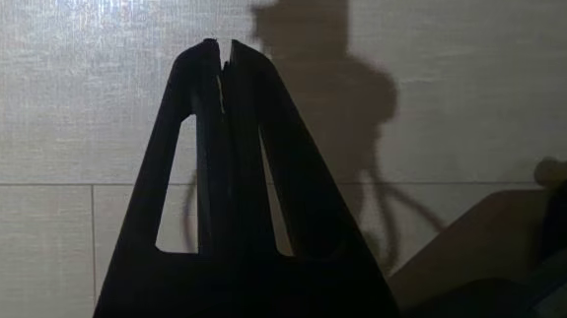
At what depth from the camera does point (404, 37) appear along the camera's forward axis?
53.5 cm

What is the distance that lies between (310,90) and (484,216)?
18.5 centimetres

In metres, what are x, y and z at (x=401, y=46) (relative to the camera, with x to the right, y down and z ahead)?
(0.093, -0.092, 0.537)

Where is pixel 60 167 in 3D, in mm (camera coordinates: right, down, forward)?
(-185, 8, 515)

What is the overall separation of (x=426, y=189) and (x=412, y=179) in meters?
0.015

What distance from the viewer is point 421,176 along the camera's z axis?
0.567 metres

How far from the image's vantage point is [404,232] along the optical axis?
57.7 cm

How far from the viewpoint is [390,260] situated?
1.913 ft

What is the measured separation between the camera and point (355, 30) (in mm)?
527

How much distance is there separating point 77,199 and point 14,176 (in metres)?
0.056

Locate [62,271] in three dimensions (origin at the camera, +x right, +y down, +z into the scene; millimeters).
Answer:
(-189, 97, 538)

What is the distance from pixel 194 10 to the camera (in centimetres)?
50.1

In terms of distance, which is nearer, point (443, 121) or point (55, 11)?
point (55, 11)

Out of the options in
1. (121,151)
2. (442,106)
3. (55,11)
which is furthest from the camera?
(442,106)

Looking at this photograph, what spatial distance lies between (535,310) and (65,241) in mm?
350

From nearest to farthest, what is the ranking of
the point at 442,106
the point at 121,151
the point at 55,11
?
the point at 55,11 < the point at 121,151 < the point at 442,106

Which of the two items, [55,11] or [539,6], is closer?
[55,11]

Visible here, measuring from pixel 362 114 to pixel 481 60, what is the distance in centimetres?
10.5

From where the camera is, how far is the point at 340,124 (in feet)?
1.788

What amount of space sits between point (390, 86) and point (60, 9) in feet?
0.904

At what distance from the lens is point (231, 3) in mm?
505

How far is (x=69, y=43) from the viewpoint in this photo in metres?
0.491

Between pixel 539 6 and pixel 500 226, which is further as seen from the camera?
pixel 500 226
